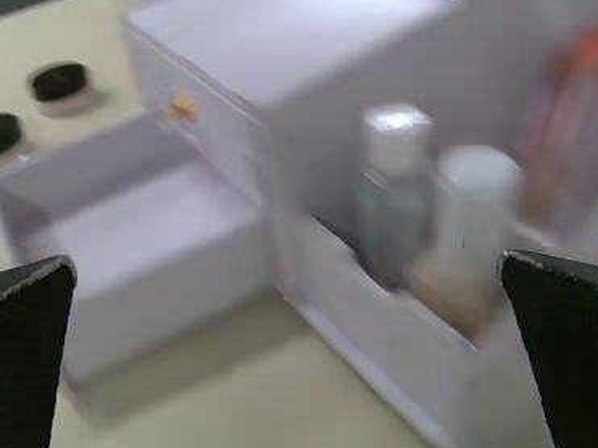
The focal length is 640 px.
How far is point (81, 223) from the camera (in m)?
0.40
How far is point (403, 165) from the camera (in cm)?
24.6
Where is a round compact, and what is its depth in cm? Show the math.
Position in the image: (62, 89)
Endpoints: (36, 101), (89, 80)
Span in the image = √((89 − 36)² + (101 − 80)²) = 57 px
True span ≈ 4.8 cm
Depth = focal length × true span / span in the image = 640 × 4.8 / 57 = 53.9 cm
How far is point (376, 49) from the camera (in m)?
0.27
